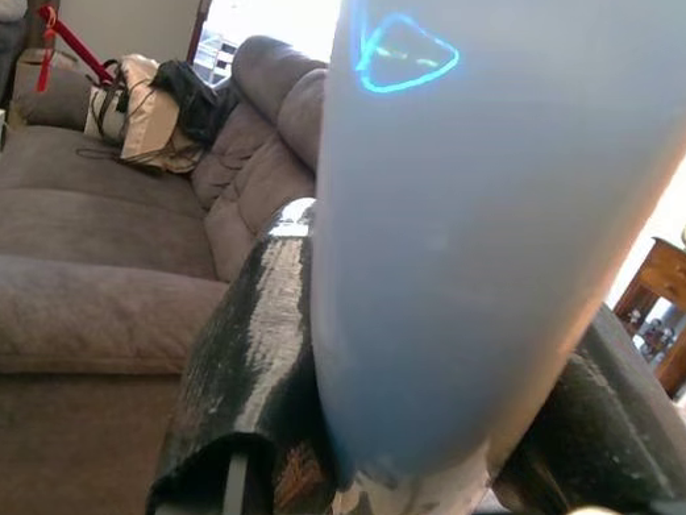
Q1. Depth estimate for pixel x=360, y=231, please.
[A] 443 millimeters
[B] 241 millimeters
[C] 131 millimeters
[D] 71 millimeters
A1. [D]

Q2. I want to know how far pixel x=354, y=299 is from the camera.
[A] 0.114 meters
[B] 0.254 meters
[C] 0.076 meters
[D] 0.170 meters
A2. [C]

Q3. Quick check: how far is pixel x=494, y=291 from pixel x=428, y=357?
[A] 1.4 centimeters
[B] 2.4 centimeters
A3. [A]

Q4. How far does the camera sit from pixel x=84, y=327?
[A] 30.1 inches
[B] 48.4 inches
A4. [A]

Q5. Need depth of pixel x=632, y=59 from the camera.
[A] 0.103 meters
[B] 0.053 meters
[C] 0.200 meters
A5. [B]

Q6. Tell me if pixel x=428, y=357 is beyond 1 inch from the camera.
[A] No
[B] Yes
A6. [B]

